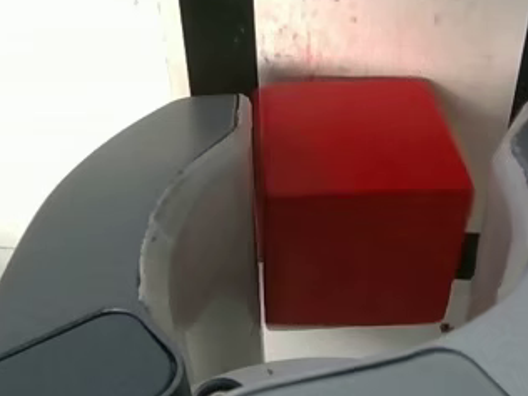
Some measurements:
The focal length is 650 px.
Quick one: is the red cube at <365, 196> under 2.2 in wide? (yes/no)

Yes

